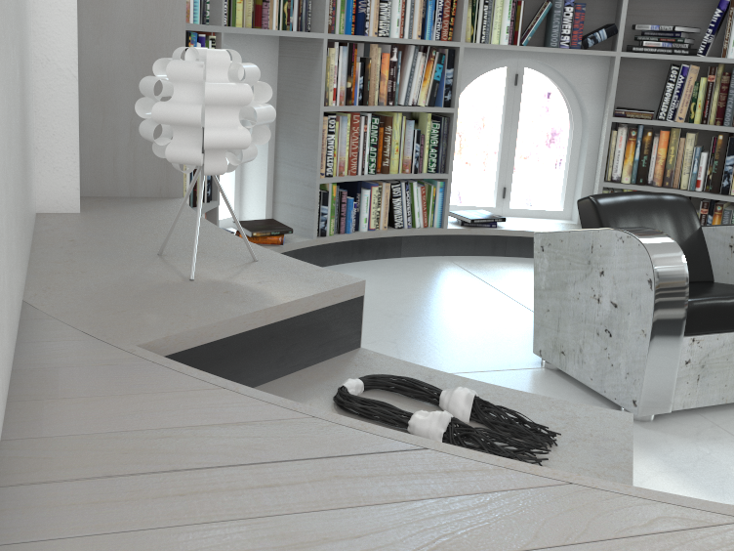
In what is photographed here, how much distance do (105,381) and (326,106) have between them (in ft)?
11.2

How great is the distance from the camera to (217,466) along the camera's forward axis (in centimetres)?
115

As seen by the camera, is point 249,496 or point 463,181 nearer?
point 249,496

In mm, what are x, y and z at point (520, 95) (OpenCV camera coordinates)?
(996, -1169, 5626)

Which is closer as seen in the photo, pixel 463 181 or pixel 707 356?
pixel 707 356

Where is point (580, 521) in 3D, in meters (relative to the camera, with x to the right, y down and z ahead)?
(0.26, 0.30, 1.09)

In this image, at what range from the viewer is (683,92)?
16.7ft

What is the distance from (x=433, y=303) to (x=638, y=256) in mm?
1481

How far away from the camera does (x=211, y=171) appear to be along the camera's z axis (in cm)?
201

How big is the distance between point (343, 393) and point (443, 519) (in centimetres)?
72

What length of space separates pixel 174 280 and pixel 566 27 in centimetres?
380

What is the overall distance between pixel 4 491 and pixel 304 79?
151 inches

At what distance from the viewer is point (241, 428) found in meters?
1.27

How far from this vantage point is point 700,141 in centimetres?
536

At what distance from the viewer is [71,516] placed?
39.9 inches

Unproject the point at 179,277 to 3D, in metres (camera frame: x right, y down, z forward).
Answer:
(-0.44, 0.01, 2.01)

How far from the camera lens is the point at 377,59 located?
4.86 metres

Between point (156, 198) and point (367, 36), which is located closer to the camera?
point (156, 198)

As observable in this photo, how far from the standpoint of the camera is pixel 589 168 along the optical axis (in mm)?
5631

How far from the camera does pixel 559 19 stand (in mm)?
5089

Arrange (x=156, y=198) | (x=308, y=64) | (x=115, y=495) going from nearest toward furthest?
1. (x=115, y=495)
2. (x=156, y=198)
3. (x=308, y=64)

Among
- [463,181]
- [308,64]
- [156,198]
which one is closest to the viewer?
[156,198]

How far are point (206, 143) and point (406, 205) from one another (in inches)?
131
